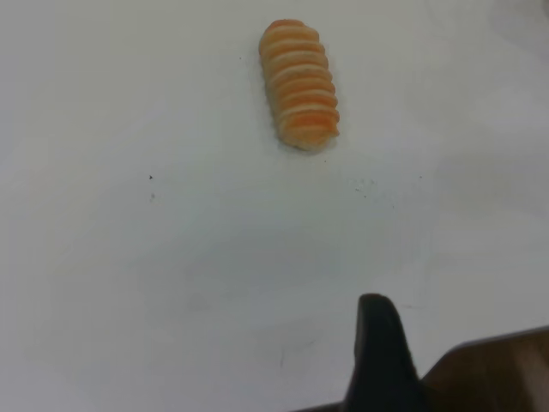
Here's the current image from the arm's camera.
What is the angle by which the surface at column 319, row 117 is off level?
around 23 deg
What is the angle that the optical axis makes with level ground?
around 63 deg
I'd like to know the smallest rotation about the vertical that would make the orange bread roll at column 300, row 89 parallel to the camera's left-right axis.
around 81 deg
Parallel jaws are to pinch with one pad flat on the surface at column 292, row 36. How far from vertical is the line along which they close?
around 8 deg
